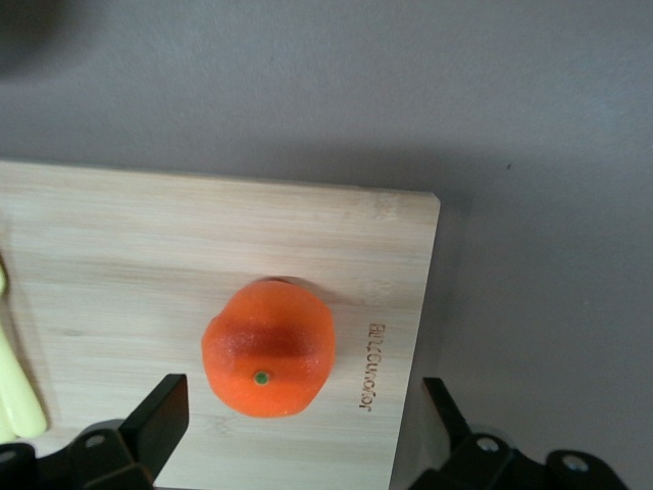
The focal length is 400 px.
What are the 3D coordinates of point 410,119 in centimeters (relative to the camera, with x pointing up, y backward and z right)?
(7.5, -22.7, 4.7)

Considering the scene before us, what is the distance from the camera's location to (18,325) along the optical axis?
252 mm

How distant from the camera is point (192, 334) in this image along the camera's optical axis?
0.255 meters

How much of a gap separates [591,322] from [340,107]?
224 mm

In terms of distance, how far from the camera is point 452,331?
27.2 centimetres

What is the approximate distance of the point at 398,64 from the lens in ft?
0.715

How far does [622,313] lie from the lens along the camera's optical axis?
270 millimetres

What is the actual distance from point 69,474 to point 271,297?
0.124 m

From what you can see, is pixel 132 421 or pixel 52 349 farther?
pixel 52 349

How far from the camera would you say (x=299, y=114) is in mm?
225

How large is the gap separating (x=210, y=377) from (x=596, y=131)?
26.0 cm

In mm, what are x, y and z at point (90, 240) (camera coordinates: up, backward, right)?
(5, -234, -142)

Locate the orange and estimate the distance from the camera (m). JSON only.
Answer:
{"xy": [268, 348], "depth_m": 0.200}

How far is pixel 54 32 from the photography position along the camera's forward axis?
21.0cm

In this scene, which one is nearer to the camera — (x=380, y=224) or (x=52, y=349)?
(x=380, y=224)

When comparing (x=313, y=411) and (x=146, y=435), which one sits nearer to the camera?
(x=146, y=435)

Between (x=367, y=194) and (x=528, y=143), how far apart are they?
3.96 inches

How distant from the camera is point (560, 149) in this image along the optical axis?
0.768 ft
